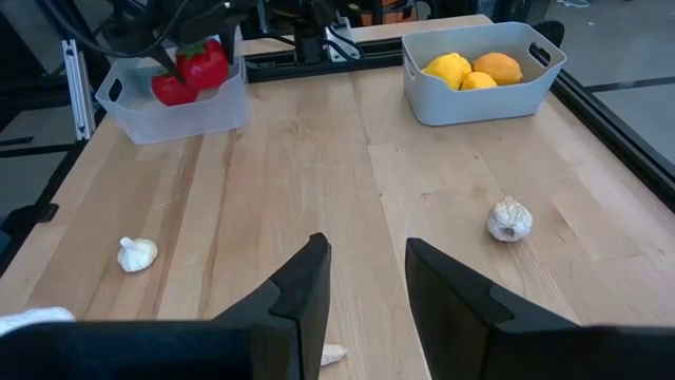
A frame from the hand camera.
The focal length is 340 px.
From the look of it, the point at (91, 231) is sixteen inches from the camera.
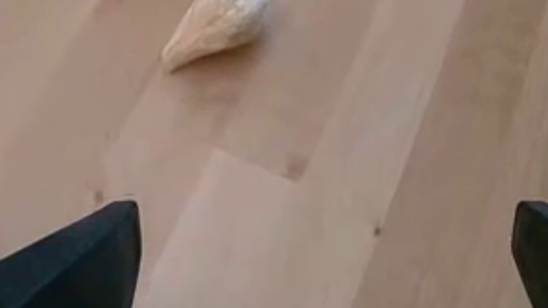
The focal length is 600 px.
From the look of it, the point at (427, 94) is thirteen inches from the camera.
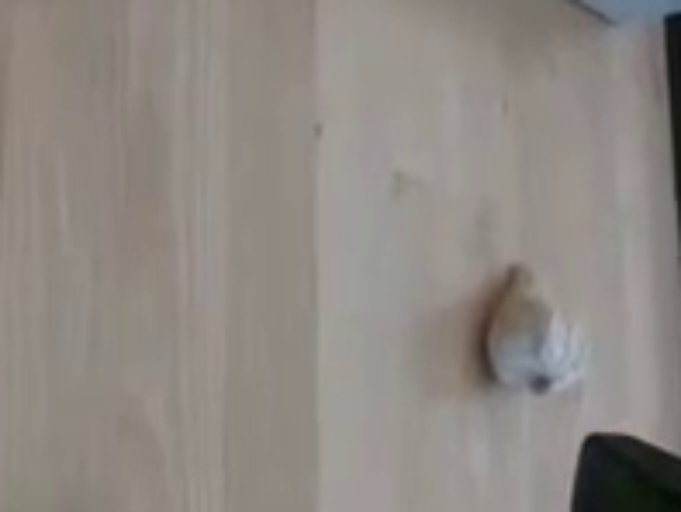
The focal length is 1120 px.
From the look of it, the point at (440, 323) is nineteen inches from the camera.
